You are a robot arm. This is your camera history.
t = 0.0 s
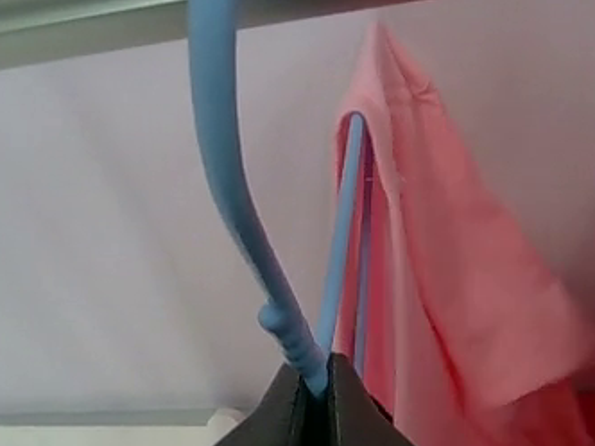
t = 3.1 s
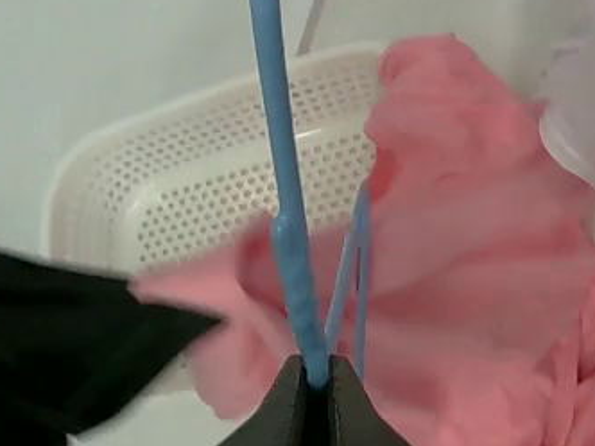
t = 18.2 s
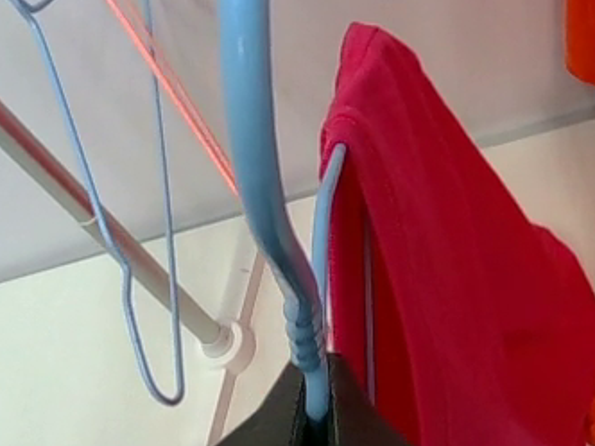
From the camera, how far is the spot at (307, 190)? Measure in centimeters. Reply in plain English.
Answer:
The camera sees the spot at (307, 190) at a depth of 83 centimetres.
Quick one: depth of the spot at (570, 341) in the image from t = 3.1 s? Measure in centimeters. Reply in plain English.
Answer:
In camera coordinates, the spot at (570, 341) in the image from t = 3.1 s has a depth of 48 centimetres.
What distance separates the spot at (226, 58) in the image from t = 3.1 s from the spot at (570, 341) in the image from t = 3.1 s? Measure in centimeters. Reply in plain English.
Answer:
A straight line from the spot at (226, 58) in the image from t = 3.1 s to the spot at (570, 341) in the image from t = 3.1 s would be 41 centimetres long.
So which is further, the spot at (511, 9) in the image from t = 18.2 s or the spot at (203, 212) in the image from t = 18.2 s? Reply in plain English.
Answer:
Of the spot at (511, 9) in the image from t = 18.2 s and the spot at (203, 212) in the image from t = 18.2 s, the one sitting further away is the spot at (203, 212) in the image from t = 18.2 s.
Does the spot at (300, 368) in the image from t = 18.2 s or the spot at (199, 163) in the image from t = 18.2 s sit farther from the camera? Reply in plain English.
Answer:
When the spot at (300, 368) in the image from t = 18.2 s and the spot at (199, 163) in the image from t = 18.2 s are compared by camera distance, the farther is the spot at (199, 163) in the image from t = 18.2 s.
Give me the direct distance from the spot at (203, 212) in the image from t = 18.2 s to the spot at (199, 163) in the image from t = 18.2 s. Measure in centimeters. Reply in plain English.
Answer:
The distance of the spot at (203, 212) in the image from t = 18.2 s from the spot at (199, 163) in the image from t = 18.2 s is about 8 centimetres.
